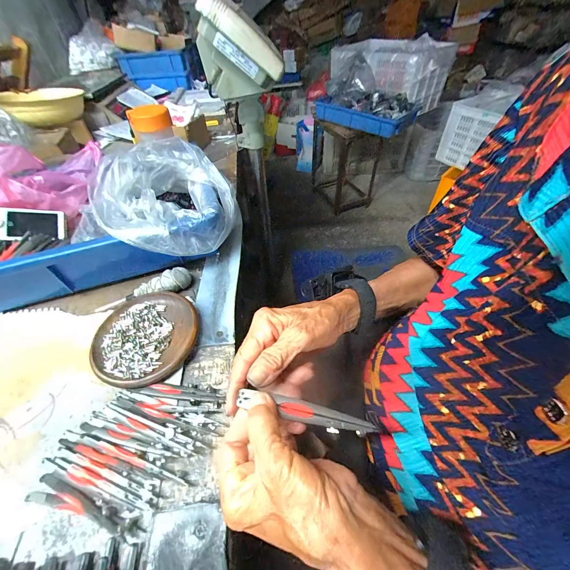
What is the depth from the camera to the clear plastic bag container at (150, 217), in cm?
37.1
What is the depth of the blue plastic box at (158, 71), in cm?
112.5
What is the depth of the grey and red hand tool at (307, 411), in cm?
20.0
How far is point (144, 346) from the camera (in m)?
0.292
